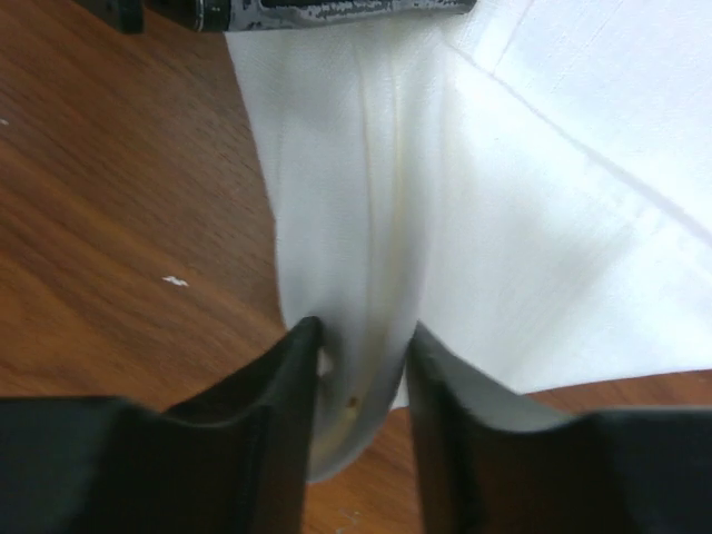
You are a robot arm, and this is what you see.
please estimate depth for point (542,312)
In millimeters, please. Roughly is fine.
163 millimetres

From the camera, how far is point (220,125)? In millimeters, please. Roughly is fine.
142 millimetres

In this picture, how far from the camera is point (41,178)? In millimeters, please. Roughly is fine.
148 millimetres

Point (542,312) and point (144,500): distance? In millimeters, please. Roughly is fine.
150 millimetres

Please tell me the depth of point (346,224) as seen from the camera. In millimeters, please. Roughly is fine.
147 millimetres

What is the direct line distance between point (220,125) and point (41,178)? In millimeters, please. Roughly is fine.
66 millimetres

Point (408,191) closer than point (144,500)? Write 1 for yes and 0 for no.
0

